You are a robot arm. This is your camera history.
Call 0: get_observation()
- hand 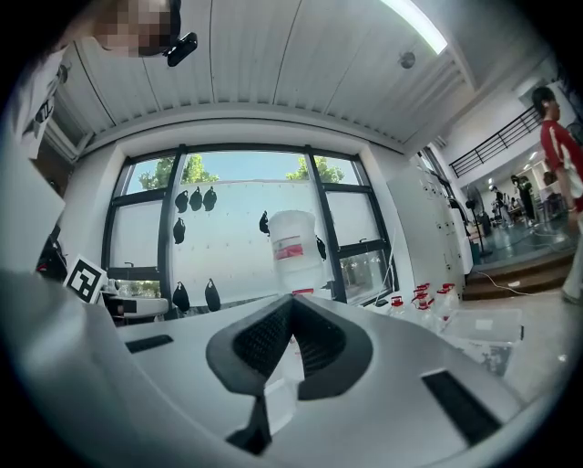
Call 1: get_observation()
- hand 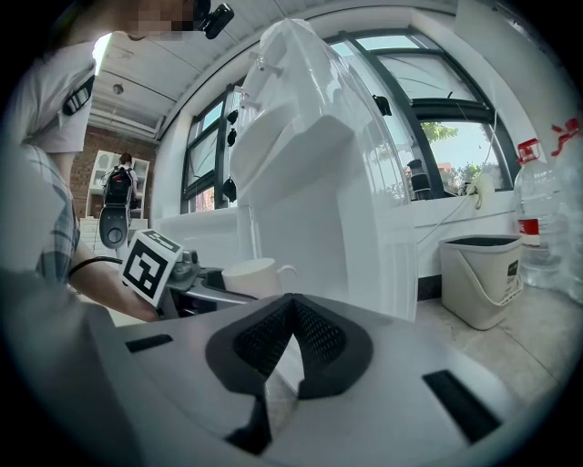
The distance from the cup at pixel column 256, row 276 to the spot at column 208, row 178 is 1.7 m.
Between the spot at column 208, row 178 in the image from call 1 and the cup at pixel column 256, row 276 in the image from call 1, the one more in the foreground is the cup at pixel column 256, row 276 in the image from call 1.
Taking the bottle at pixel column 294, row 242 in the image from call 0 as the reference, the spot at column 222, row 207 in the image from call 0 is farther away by 0.7 m.
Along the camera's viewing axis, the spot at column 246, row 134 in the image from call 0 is 1.5 m out.
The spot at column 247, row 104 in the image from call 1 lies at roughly 0.3 m from the camera.
